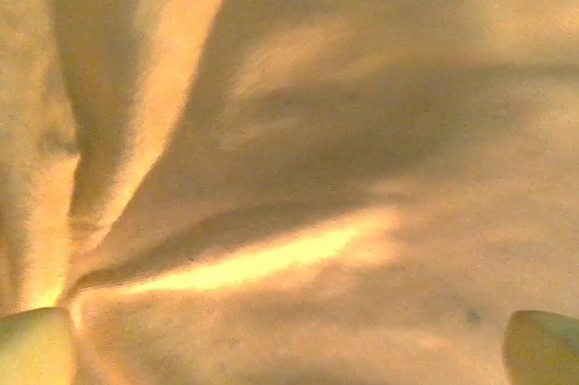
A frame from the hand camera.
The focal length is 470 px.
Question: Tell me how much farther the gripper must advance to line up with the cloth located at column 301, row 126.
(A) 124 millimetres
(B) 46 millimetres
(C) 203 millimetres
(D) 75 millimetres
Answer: B

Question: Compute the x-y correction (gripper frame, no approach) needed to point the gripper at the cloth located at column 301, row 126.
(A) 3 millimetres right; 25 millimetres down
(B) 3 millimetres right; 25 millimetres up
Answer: B

